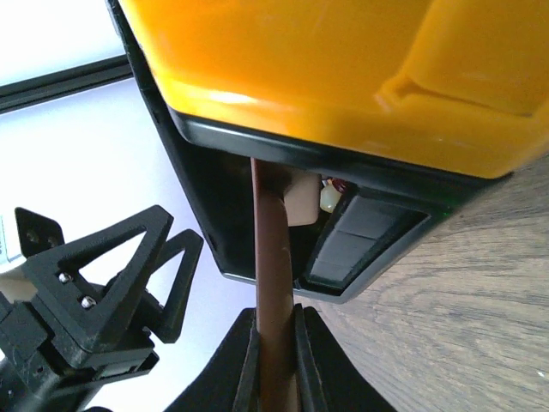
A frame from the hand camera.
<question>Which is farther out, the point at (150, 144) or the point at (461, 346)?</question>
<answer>point at (150, 144)</answer>
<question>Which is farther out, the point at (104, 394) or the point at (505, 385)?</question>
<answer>point at (104, 394)</answer>
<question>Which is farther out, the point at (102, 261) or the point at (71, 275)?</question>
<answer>point at (102, 261)</answer>
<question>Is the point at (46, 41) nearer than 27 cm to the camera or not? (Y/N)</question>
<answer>N.</answer>
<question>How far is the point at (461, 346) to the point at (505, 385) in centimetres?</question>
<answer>2.0</answer>
